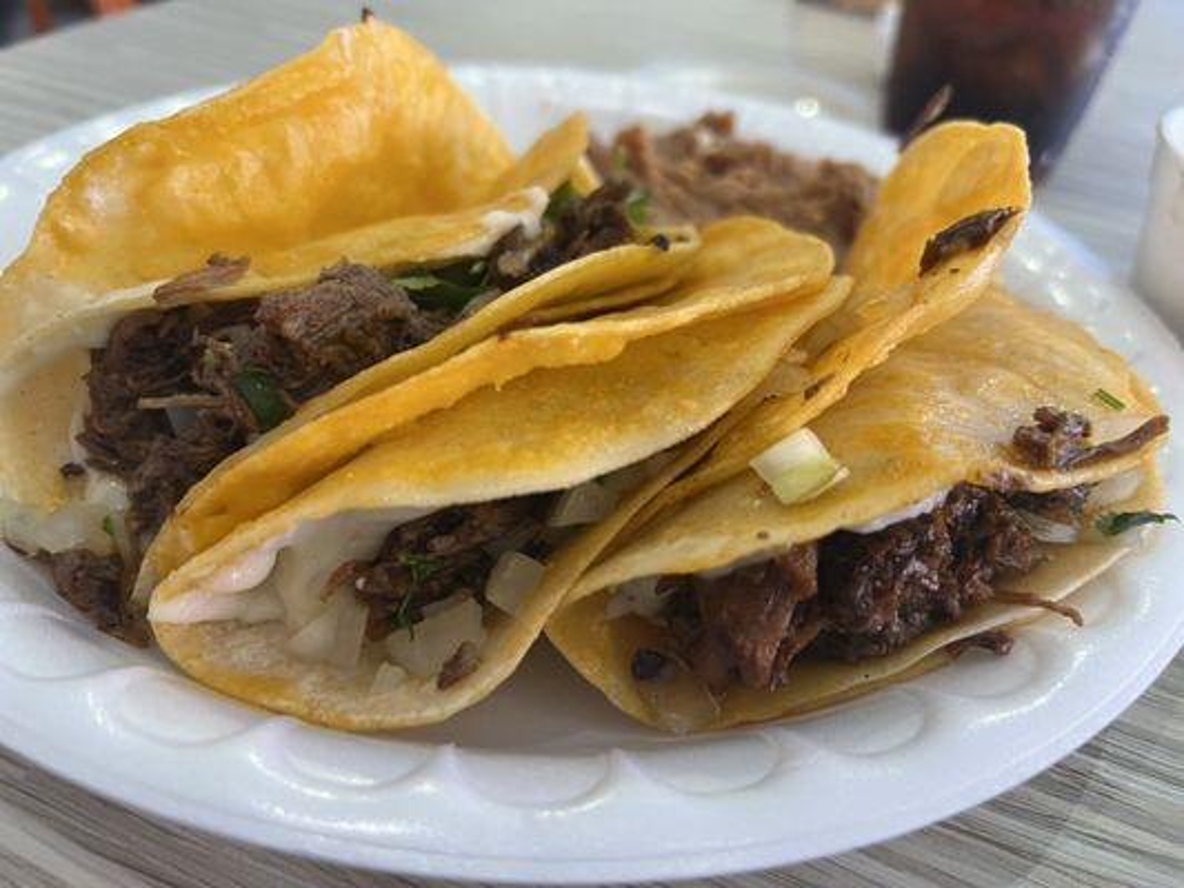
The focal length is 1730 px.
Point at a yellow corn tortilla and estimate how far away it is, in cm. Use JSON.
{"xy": [489, 469], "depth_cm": 27.8}
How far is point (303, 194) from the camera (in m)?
0.35
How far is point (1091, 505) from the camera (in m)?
0.33
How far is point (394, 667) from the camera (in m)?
0.30
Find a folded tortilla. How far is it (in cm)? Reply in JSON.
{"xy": [443, 493], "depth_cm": 27.6}
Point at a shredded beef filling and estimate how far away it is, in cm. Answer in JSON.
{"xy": [278, 369], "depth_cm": 31.0}
